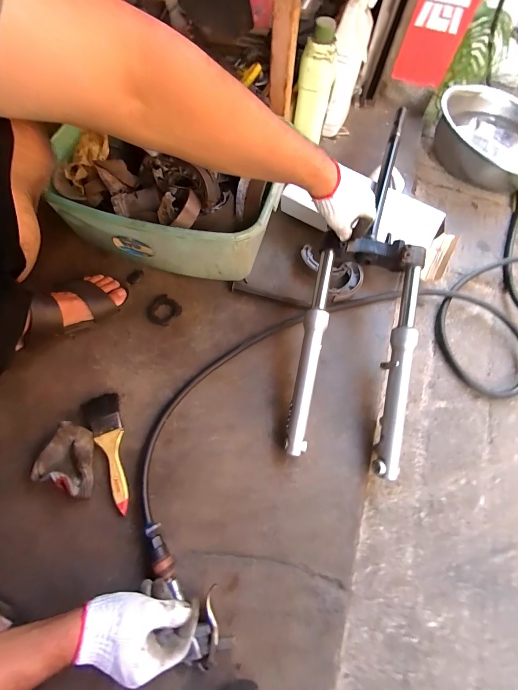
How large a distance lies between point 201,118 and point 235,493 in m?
0.488

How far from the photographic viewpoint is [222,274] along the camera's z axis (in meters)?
0.567

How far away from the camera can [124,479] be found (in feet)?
1.498

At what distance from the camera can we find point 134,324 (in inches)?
22.74

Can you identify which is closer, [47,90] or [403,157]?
[47,90]

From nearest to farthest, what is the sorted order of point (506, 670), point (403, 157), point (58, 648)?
point (58, 648) → point (506, 670) → point (403, 157)

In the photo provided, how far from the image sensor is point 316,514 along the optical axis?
44.9 cm

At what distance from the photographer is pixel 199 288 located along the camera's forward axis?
60.6 centimetres

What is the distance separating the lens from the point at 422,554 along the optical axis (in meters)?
0.454

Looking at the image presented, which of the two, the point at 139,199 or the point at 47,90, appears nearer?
the point at 47,90

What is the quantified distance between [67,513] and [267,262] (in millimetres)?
585

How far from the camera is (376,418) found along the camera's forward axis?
51.8 centimetres

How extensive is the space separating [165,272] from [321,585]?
61.8 cm

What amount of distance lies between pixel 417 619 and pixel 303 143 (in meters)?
0.677

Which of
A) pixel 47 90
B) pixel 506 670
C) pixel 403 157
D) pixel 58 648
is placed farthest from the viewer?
pixel 403 157

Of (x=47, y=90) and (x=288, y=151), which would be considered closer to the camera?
(x=47, y=90)

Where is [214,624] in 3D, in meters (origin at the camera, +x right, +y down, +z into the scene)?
(-0.058, 0.364, 0.374)

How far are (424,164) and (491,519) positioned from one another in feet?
2.942

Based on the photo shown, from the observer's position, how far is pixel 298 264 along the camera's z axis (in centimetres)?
64.3

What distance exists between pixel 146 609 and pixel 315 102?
0.901m

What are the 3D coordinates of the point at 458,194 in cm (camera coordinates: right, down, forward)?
(54.6, -41.3, 78.6)

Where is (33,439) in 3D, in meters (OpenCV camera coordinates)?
(-0.377, 0.159, 0.480)

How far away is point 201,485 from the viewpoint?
0.465 meters
